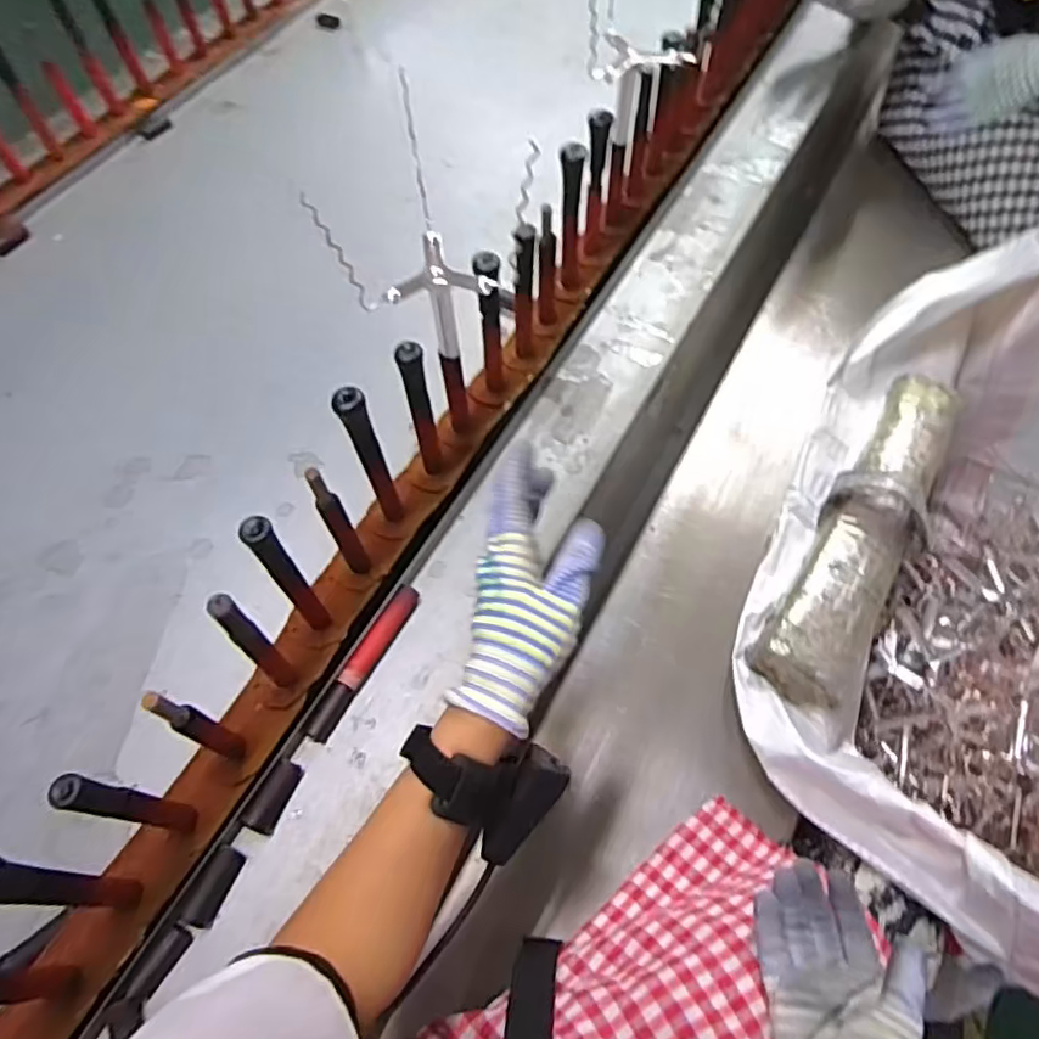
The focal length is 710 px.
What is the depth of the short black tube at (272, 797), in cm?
49.4
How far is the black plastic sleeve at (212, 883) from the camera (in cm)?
47.0
